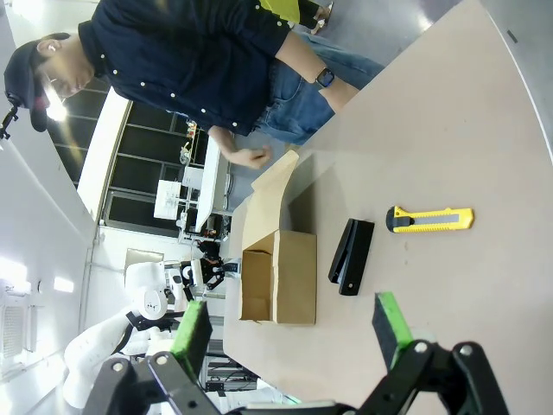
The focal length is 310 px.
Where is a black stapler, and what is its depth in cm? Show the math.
Location: (352, 252)
Edges: (340, 294), (360, 220)
Apparent size = √((360 − 340)² + (294 − 220)²) = 77 px
Physical size ≈ 11.9 cm
Distance = focal length × physical size / apparent size = 310 × 11.9 / 77 = 47.9 cm
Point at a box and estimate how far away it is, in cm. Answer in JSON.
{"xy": [279, 257], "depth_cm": 59.0}
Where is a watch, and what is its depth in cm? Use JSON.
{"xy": [325, 78], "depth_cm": 68.7}
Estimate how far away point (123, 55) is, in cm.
62.0
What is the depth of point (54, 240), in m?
3.284
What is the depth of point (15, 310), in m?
2.143
